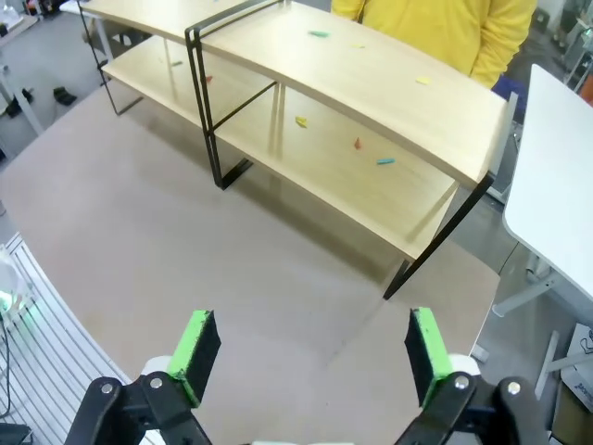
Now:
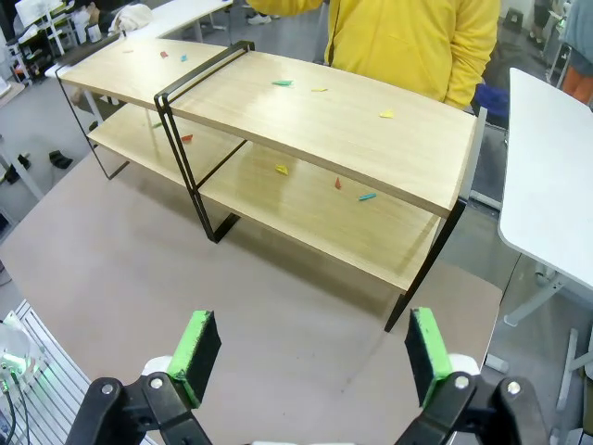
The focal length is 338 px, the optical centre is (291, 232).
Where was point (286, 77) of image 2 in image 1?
[322, 29]
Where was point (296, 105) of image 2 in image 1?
[332, 57]
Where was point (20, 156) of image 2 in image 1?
[24, 90]
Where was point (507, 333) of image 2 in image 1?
[493, 323]
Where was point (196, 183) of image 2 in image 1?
[213, 124]
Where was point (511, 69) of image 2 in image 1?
[534, 66]
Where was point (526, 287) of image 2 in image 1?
[516, 281]
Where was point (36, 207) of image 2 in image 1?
[35, 141]
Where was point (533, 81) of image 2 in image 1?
[553, 81]
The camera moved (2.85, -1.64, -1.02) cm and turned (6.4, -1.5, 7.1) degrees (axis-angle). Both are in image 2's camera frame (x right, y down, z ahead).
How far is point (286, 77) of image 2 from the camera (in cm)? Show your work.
Match in image 1: (322, 29)
Lens distortion: too large to triangulate
Depth ≈ 44.8 cm
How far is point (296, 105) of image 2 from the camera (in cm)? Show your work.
Match in image 1: (332, 57)
Lens distortion: too large to triangulate
Depth ≈ 40.1 cm
